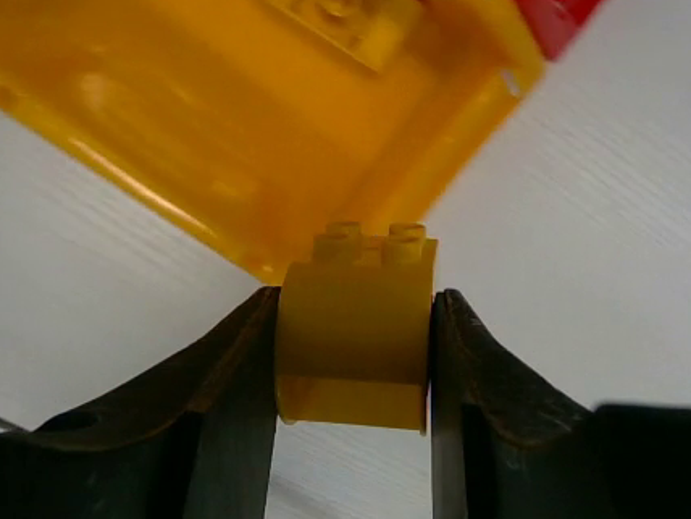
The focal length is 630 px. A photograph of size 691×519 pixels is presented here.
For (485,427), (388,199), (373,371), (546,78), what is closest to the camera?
(485,427)

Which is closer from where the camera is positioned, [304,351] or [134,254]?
[304,351]

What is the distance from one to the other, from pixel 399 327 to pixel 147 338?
20.3cm

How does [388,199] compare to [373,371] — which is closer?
[373,371]

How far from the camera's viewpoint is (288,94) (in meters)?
0.261

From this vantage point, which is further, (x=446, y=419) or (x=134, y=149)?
(x=134, y=149)

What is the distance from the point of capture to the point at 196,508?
0.260 ft

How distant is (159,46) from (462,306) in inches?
7.19

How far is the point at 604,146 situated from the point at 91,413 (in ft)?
0.855

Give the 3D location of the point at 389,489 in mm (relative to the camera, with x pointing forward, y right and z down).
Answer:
(346, 24, 124)

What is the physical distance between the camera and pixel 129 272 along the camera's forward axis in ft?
0.956

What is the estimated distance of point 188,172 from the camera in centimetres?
22.4

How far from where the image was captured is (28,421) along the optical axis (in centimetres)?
31.8

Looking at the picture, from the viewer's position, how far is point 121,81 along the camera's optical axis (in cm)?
24.9

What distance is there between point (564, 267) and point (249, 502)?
0.755 feet

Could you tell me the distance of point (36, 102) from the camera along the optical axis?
187 millimetres

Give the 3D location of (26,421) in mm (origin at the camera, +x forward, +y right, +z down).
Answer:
(318, -156, 79)

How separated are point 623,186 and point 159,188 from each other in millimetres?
210

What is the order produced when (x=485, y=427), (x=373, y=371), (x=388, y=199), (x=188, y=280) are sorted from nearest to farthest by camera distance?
1. (x=485, y=427)
2. (x=373, y=371)
3. (x=388, y=199)
4. (x=188, y=280)

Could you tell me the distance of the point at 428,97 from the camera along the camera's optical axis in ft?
0.854

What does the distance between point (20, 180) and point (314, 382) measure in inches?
7.92

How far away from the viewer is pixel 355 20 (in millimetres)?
236

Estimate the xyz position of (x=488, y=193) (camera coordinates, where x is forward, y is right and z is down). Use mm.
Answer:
(286, 66, -30)
